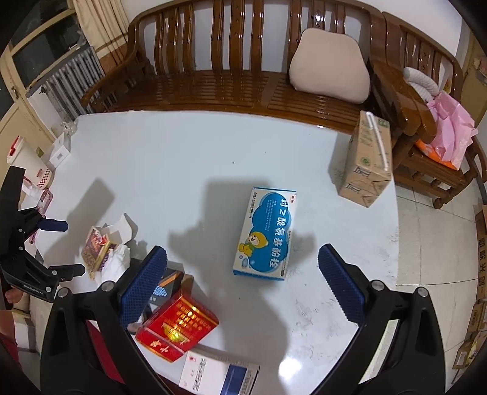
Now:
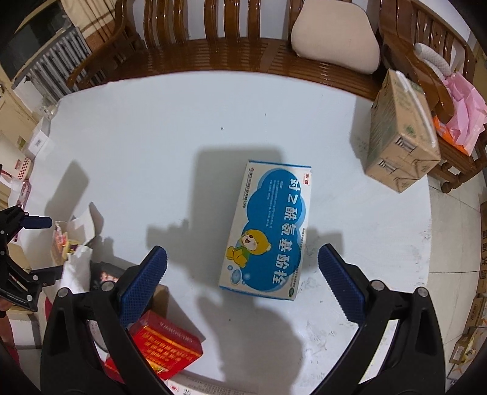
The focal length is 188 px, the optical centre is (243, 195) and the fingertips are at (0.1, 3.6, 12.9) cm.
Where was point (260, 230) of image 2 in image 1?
[261, 232]
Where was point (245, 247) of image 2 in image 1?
[251, 243]
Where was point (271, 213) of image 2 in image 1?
[268, 221]
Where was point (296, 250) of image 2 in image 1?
[285, 245]
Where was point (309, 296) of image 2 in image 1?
[296, 280]
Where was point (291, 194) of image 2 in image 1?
[282, 209]
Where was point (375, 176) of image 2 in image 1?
[346, 195]
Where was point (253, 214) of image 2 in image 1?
[256, 222]
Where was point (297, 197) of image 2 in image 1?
[285, 211]
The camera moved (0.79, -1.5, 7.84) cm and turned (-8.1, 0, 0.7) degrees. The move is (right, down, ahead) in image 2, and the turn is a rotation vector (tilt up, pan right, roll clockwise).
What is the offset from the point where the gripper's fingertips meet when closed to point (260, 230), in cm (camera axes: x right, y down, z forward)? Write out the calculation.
Match in image 1: (261, 232)
Lens distortion: small
Corrected for the turn = (261, 232) rotated by (8.1, 0, -0.7) degrees = (261, 205)
Shift in y = 205 - 230 = -25 px
Pixels from centre = 205 - 195 = 10 px
Depth = (focal length * move down - pixels from centre * move ahead) / shift = (188 * (-1.5) - 10 * 7.84) / (-25) = (-282 - 78.4) / (-25) = -360.4 / (-25) = 14.4 cm
Right of the camera = (x - centre x) * depth / focal length = (260 - 243) * 14.4 / 188 = 1.3 cm
Down from the camera = (y - centre y) * depth / focal length = (230 - 195) * 14.4 / 188 = 2.7 cm
Offset = (right, down, depth) - fingertips = (1.3, 2.7, 14.4) - (0.1, 3.6, 12.9) = (1.2, -0.9, 1.5) cm
Between the fingers? no
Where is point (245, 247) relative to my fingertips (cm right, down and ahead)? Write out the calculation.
Match in image 1: (251, 243)
Lens distortion: small
Corrected for the turn = (251, 243) rotated by (8.1, 0, -0.7) degrees = (251, 215)
Shift in y = 215 - 247 = -32 px
Pixels from centre = 215 - 195 = 20 px
Depth = (focal length * move down - pixels from centre * move ahead) / shift = (188 * (-1.5) - 20 * 7.84) / (-32) = (-282 - 156.8) / (-32) = -438.8 / (-32) = 13.7 cm
Right of the camera ≈ 0.1 cm
Down from the camera ≈ 4.0 cm
Offset = (right, down, depth) - fingertips = (0.1, 4.0, 13.7) - (0.1, 3.6, 12.9) = (0.0, 0.4, 0.8) cm
Between the fingers? maybe
